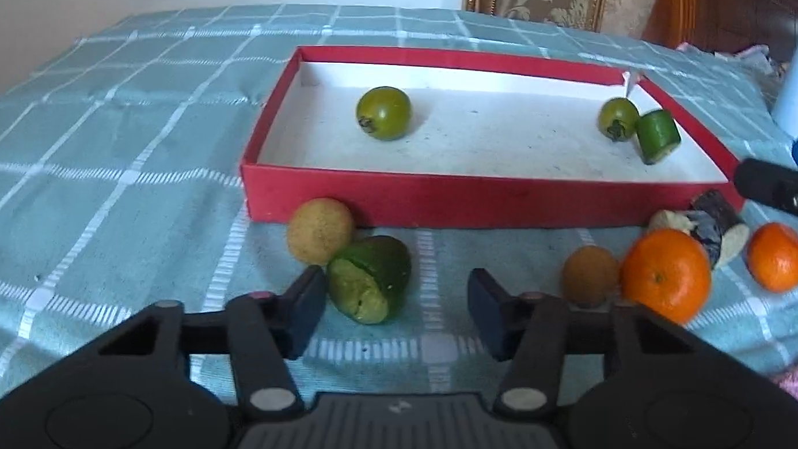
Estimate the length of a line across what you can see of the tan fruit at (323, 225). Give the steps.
Physical size ≈ 3.1 cm
Opposite edges: (292, 254), (346, 205)
Size in the image = √((346 - 292)² + (254 - 205)²) = 73 px
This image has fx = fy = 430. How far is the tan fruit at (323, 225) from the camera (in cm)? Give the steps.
Depth = focal length × physical size / size in the image = 430 × 3.1 / 73 = 18.3 cm
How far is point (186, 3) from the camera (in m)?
0.750
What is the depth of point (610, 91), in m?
0.367
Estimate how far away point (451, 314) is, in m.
0.164
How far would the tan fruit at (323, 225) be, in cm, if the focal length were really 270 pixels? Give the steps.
Depth = focal length × physical size / size in the image = 270 × 3.1 / 73 = 11.5 cm
